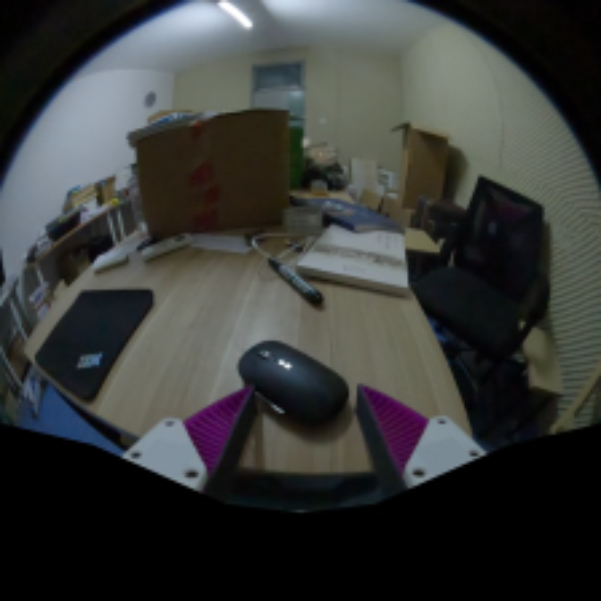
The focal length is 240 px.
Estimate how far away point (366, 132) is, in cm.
275.0
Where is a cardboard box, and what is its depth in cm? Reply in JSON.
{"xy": [229, 170], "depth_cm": 47.3}
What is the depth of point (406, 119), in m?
2.345
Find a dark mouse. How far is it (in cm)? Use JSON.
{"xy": [296, 385], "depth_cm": 17.3}
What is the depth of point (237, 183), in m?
0.497
